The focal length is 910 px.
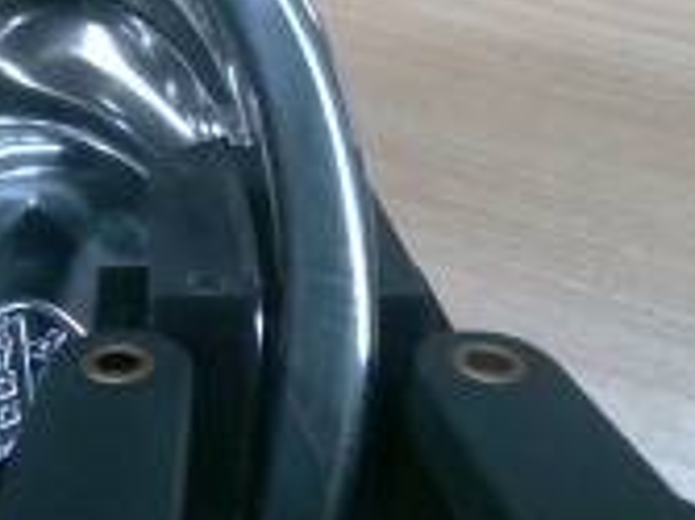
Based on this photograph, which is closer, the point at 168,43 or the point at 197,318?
the point at 197,318

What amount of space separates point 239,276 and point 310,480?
17mm

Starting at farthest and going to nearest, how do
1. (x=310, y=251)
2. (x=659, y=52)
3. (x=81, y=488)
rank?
(x=659, y=52) > (x=310, y=251) > (x=81, y=488)

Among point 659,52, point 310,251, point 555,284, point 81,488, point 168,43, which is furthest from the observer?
point 659,52

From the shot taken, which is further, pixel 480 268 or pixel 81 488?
pixel 480 268

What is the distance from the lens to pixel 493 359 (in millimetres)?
77

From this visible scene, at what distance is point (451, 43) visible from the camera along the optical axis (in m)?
0.215

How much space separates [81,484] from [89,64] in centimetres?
8.9

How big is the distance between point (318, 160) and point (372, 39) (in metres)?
0.150

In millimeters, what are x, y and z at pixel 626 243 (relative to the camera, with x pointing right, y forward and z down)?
(50, 181, -4)

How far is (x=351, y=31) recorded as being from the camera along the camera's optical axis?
22.6 cm

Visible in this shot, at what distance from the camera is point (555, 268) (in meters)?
0.182

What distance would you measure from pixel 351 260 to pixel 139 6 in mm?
60

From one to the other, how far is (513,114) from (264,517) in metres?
0.146

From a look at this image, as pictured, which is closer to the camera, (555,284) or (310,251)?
(310,251)

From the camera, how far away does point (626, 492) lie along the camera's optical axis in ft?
0.205

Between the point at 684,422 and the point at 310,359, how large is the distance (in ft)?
0.351

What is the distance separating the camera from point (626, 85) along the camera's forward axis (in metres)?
0.198

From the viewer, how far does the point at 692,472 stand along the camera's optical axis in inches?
6.27

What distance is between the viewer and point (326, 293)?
76 mm

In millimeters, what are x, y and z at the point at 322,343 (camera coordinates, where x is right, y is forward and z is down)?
(-2, 74, 7)

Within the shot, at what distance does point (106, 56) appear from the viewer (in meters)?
0.129

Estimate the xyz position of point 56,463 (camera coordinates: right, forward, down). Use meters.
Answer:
(-0.019, 0.059, 0.013)
